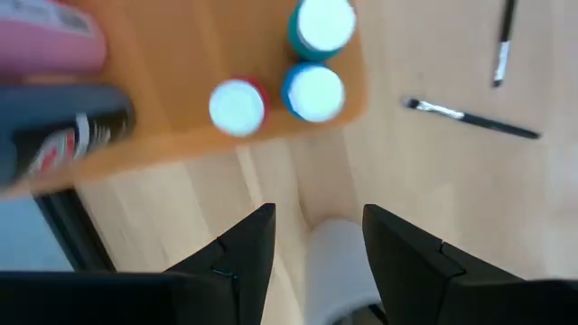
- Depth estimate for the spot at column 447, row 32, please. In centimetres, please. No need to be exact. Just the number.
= 24
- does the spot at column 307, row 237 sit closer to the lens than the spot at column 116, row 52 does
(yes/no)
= No.
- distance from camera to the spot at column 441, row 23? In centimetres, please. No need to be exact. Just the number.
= 23
